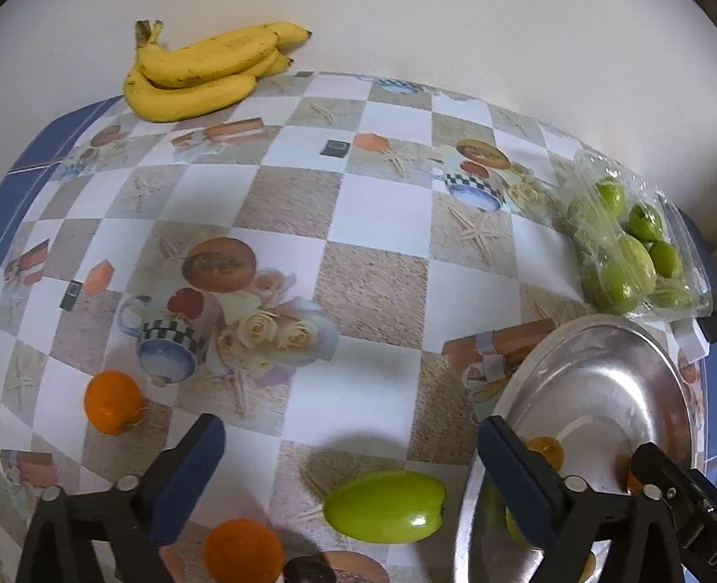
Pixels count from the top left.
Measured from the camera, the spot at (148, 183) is 22cm away.
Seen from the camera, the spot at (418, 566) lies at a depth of 12cm.
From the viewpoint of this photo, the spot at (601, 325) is 16cm away.
